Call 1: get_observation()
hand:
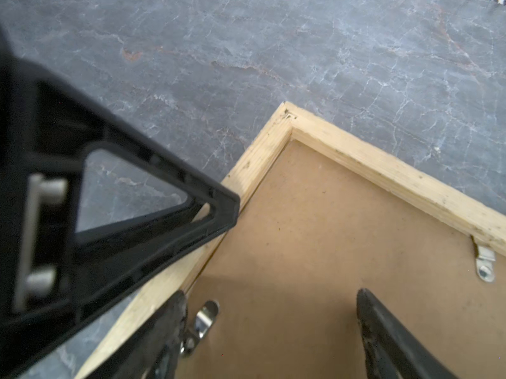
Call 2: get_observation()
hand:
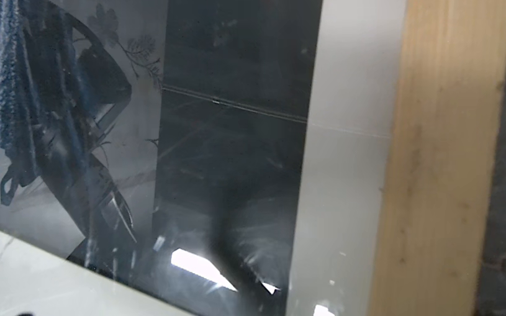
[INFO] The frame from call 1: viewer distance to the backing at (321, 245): 10.9 cm
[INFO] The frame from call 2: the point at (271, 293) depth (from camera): 13.0 cm
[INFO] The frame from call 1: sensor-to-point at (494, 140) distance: 13.5 cm
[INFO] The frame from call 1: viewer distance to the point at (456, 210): 10.1 cm
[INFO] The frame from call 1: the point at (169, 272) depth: 10.4 cm
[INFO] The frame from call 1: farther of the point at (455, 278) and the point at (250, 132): the point at (250, 132)
